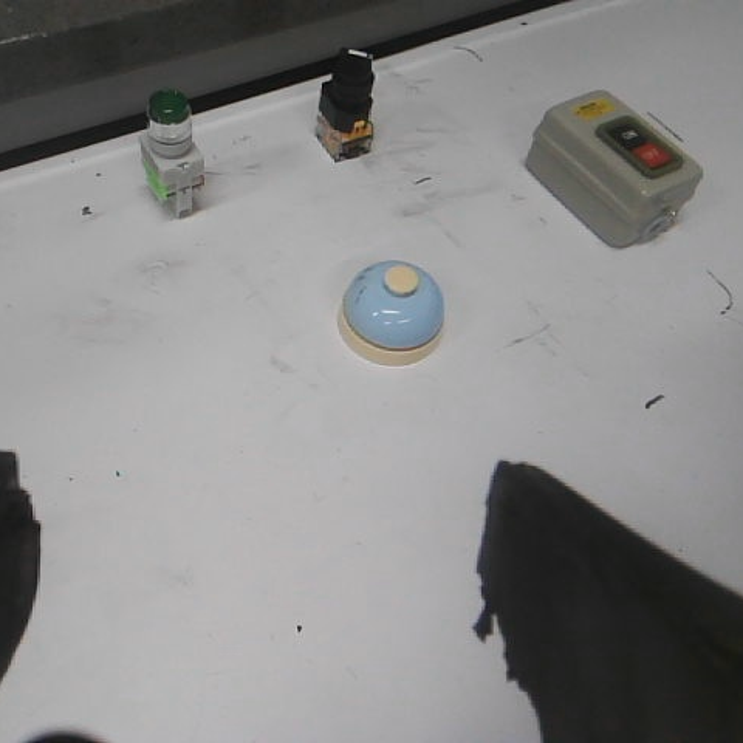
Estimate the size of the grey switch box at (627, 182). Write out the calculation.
Physical size ≈ 10.8 cm
Edges: (546, 115), (673, 220)
Size in pixels = sqrt((673 - 546)^2 + (220 - 115)^2) = 165 px
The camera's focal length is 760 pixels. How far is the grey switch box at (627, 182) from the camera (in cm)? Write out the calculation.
Depth = focal length * physical size / size in pixels = 760 * 10.8 / 165 = 49.7 cm
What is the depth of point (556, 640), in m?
0.090
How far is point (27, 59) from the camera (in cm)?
46.0
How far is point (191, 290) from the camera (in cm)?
46.9
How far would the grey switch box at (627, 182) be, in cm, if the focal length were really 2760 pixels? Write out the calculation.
Depth = focal length * physical size / size in pixels = 2760 * 10.8 / 165 = 180.7 cm
